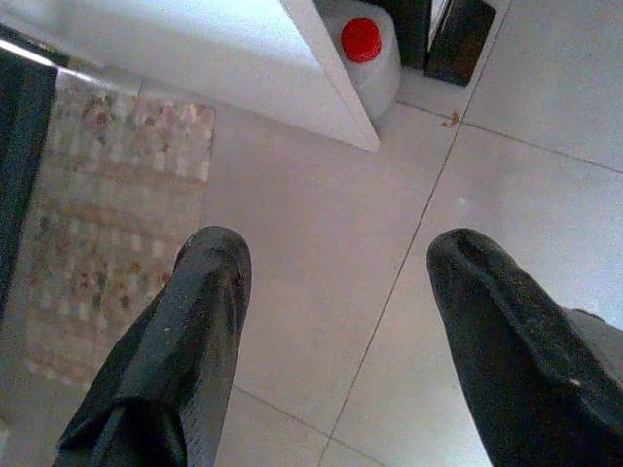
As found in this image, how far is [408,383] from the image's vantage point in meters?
0.636

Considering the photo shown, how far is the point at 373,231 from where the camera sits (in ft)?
2.080

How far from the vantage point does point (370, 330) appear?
0.647 m

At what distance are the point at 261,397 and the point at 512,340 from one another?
0.717 metres

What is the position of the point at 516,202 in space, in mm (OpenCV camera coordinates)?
(298, -43, 576)

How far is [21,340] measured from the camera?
0.865 metres

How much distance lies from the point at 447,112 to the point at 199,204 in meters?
0.456

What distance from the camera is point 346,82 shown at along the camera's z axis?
1.055 ft

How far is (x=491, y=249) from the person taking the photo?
0.278 ft

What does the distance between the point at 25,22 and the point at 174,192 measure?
32.4cm

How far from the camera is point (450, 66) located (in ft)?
1.837

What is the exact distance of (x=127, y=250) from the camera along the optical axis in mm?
780

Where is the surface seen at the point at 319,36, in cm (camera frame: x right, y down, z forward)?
(0.3, -12.0, 23.9)

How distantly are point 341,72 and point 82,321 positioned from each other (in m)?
0.787

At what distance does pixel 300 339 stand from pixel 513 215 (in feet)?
1.297

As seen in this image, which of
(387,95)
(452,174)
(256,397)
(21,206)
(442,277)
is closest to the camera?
(442,277)

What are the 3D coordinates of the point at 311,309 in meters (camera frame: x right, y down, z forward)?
(-0.004, 0.132, 0.672)

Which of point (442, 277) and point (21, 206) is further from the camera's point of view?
point (21, 206)

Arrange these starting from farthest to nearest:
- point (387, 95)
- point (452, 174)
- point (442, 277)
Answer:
point (452, 174)
point (387, 95)
point (442, 277)

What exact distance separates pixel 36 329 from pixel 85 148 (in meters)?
0.411

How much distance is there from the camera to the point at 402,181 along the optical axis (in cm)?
61.6

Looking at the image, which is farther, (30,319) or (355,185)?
(30,319)
